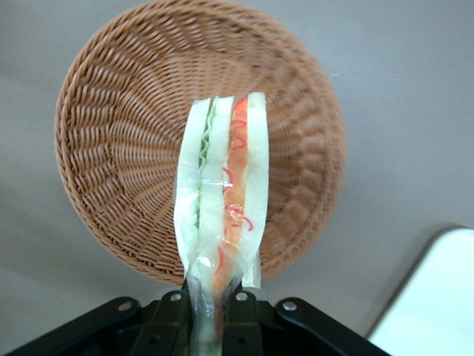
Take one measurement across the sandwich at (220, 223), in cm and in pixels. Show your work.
Actual size ≈ 4.4 cm
Edge pixels: (174, 220), (265, 226)
Size in pixels = √((265 - 174)² + (226 - 220)²) = 91 px
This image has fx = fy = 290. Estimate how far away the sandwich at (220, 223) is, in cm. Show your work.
Distance from the camera = focal length · actual size / size in pixels = 290 · 4.4 / 91 = 14.0 cm
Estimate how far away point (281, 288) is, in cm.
37.6
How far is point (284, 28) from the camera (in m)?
0.24
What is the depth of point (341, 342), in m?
0.09
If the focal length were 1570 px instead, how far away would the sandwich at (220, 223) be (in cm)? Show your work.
Distance from the camera = focal length · actual size / size in pixels = 1570 · 4.4 / 91 = 75.9 cm
